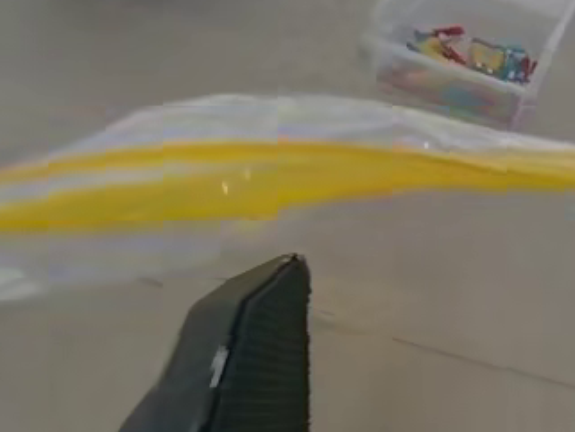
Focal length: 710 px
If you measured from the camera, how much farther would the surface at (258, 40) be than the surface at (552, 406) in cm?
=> 19.1
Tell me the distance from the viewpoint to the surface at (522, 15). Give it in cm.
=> 42.3
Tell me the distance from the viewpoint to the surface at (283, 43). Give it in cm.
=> 42.1
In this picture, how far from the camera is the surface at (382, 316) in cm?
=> 25.9
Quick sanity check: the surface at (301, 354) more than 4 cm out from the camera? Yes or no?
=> Yes.
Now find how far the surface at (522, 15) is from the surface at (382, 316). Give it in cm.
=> 25.7
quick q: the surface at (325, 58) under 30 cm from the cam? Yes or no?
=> No.
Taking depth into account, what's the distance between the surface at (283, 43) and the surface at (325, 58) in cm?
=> 2.8
